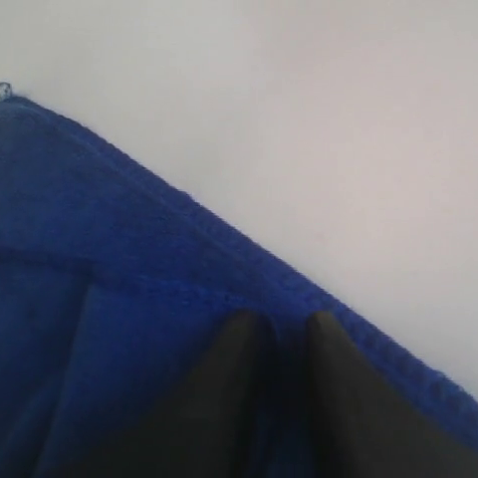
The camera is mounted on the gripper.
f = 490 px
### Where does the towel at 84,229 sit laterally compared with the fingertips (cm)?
Left by 6.5 cm.

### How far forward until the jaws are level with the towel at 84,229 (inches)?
2.1 in.

